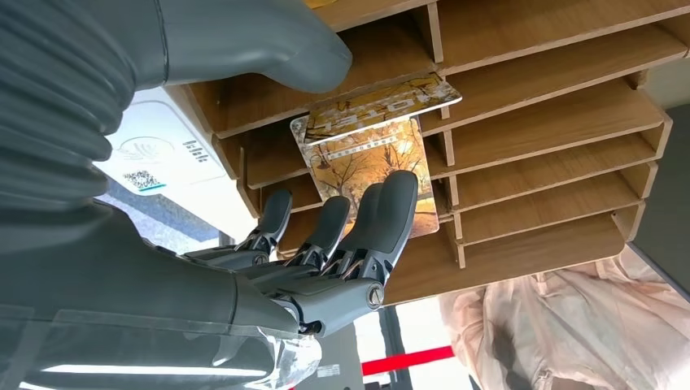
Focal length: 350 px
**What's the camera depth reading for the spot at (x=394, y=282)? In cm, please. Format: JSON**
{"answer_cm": 21.5}

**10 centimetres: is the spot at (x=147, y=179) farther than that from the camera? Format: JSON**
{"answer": true}

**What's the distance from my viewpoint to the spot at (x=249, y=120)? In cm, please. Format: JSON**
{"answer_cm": 14.7}

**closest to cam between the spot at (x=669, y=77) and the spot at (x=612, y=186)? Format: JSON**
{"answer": "spot at (x=612, y=186)"}

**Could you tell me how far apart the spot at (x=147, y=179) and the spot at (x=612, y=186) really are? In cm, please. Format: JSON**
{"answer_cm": 29.7}

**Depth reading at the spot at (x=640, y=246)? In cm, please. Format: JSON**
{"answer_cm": 20.3}

